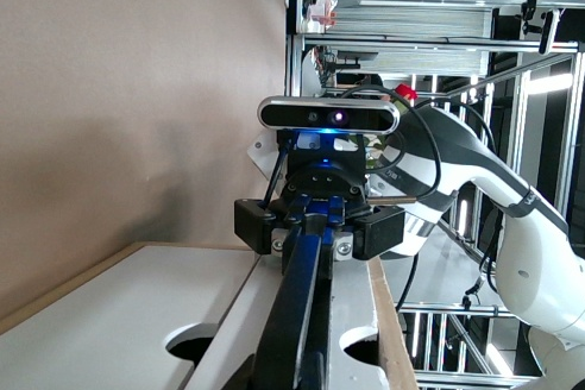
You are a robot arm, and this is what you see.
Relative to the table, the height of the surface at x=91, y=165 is 0.0 cm.
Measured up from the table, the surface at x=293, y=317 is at 16.3 cm.
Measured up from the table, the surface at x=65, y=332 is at 4.1 cm.
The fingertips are 15.8 cm off the table.
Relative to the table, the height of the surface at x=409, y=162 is 26.1 cm.
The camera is 17.5 cm above the table.
